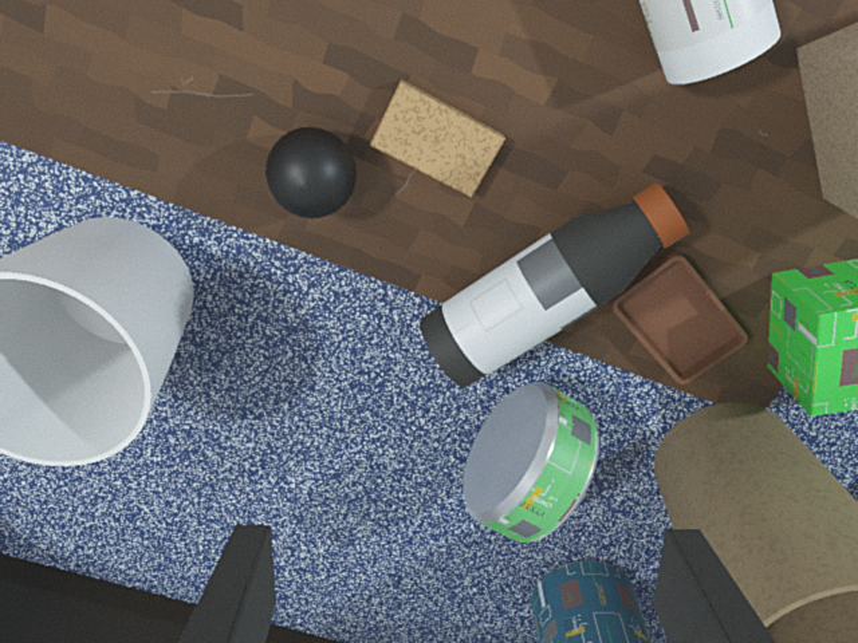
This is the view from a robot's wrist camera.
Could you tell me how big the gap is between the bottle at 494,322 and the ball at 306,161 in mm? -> 74 millimetres.
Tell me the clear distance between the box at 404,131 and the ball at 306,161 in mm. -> 10 millimetres.
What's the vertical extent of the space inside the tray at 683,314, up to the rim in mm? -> 8 millimetres.
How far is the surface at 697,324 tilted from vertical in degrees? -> 90°.
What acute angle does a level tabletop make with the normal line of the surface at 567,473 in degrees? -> 55°.
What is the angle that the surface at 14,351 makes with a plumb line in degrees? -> 6°.
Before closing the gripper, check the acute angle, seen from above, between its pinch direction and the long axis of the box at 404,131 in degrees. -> 26°.
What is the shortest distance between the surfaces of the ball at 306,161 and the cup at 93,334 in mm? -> 69 millimetres.
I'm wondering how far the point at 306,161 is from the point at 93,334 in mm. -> 180 millimetres.
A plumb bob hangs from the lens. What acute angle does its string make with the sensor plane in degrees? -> 62°.
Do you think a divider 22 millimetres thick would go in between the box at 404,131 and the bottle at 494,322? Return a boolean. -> True
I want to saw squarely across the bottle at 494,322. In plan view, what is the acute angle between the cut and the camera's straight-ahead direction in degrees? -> 36°.
